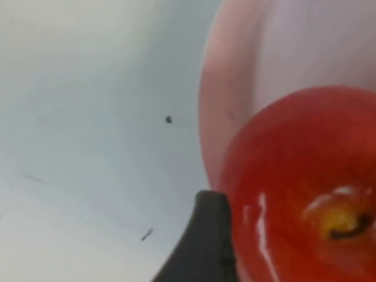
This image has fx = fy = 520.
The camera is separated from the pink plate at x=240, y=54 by 20.8 centimetres.
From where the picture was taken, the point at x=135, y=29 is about 22.4 centimetres away.
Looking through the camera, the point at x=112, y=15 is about 22.5 centimetres away.
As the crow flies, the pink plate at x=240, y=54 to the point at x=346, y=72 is 4.2 centimetres.
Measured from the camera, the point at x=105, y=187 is 22.7 centimetres away.
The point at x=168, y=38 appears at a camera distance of 22.2 centimetres.
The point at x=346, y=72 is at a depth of 20.8 centimetres.
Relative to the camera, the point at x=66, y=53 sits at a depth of 22.9 centimetres.
